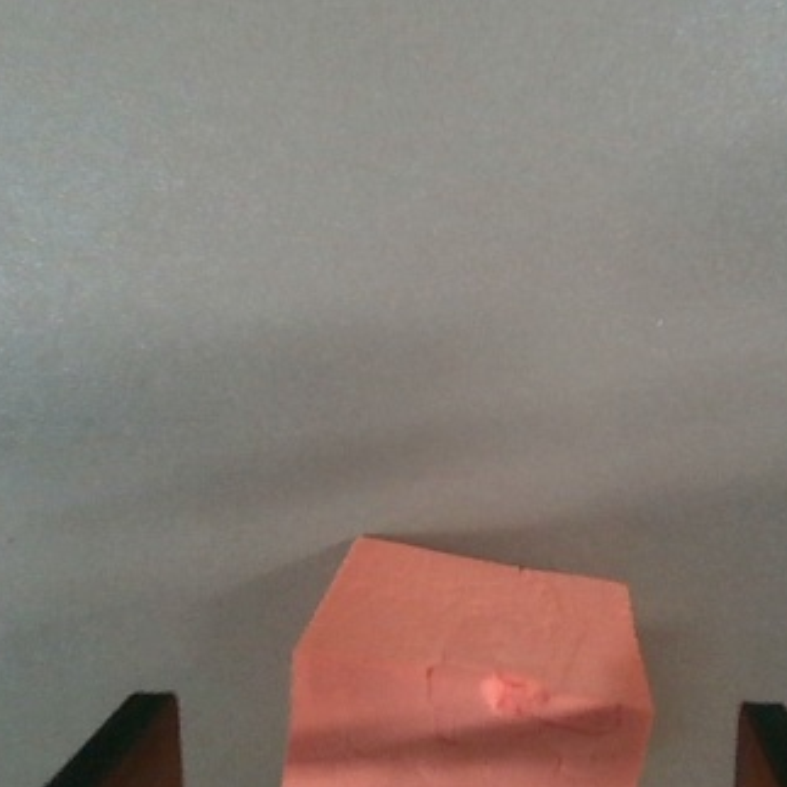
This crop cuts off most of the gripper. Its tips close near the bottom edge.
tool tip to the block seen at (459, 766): 0.5 centimeters
